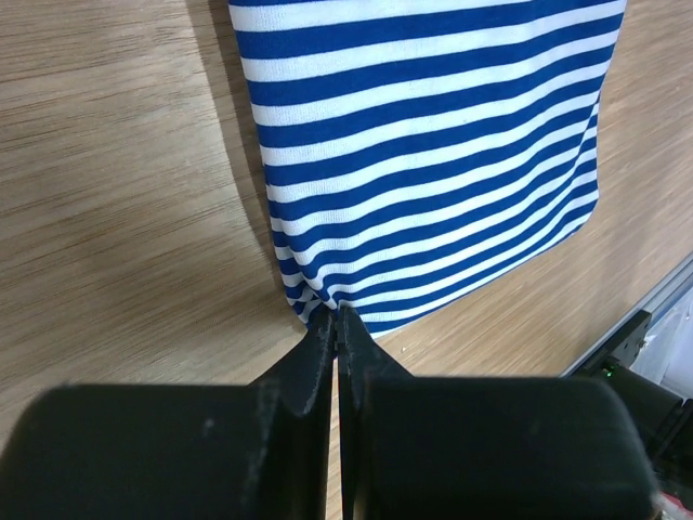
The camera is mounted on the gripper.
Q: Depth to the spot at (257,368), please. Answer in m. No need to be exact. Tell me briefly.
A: Close to 0.14 metres.
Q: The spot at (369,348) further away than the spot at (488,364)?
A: no
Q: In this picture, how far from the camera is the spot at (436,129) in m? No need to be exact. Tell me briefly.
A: 0.13 metres from the camera.
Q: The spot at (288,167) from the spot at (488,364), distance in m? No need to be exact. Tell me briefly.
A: Straight line: 0.20 metres.
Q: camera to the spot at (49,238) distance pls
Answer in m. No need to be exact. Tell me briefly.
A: Close to 0.09 metres.
